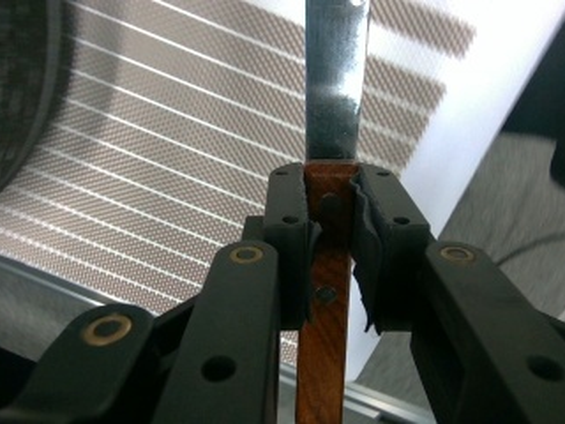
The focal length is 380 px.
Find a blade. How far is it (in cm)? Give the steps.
Location: (336, 25)
Edge pixels: (306, 79), (362, 79)
Size in pixels = 362 - 306 = 56 px
True size ≈ 1.4 cm
Depth = focal length · true size / size in pixels = 380 · 1.4 / 56 = 9.5 cm
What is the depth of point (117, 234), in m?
0.18
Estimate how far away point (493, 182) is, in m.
0.64
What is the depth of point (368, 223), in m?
0.09
